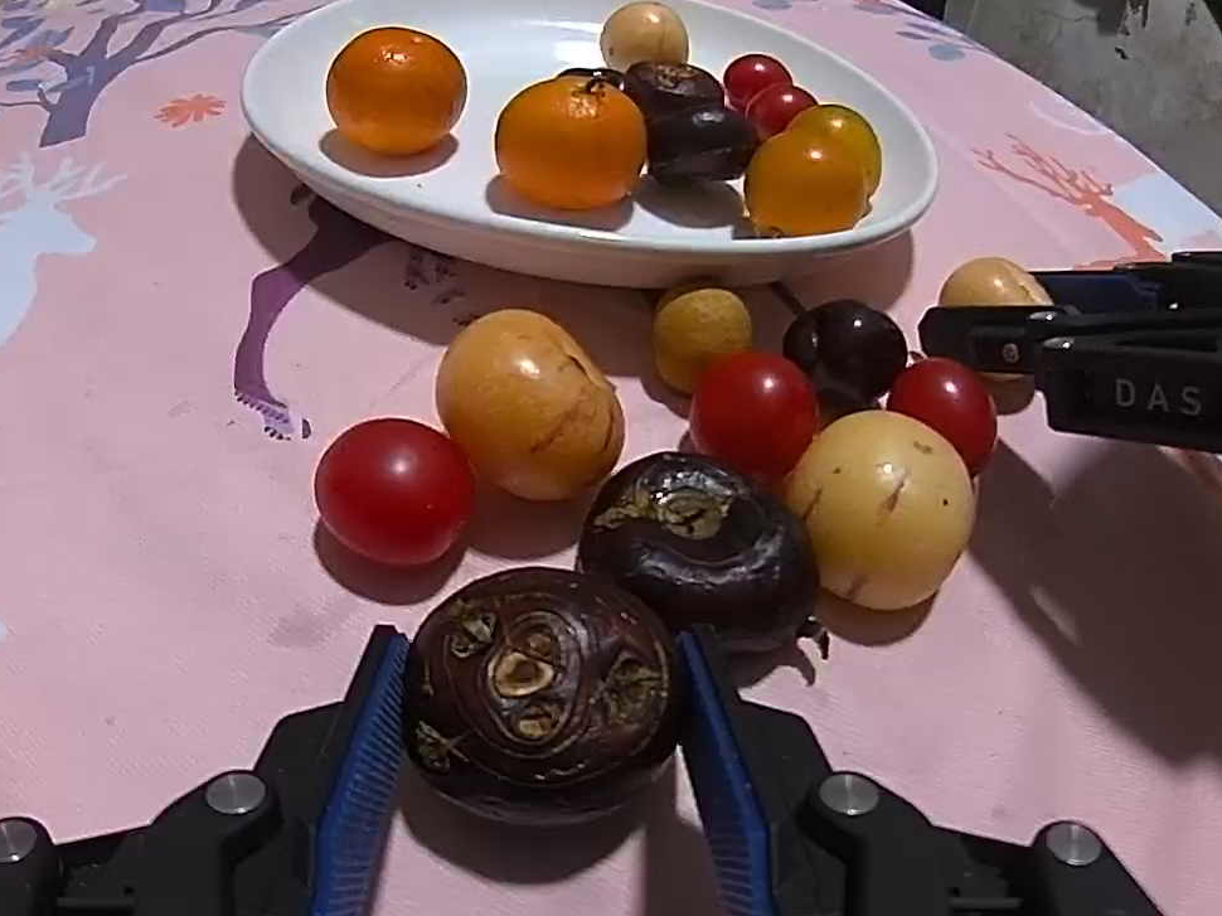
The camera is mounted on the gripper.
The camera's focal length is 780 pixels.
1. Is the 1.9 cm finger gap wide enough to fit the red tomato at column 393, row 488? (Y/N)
N
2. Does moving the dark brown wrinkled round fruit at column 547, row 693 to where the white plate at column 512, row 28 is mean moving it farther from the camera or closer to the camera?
farther
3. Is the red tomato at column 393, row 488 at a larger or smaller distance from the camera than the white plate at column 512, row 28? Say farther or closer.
closer
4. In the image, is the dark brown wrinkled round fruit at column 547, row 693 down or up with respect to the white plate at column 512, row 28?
down
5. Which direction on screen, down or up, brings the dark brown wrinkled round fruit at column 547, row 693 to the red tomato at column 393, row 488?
up
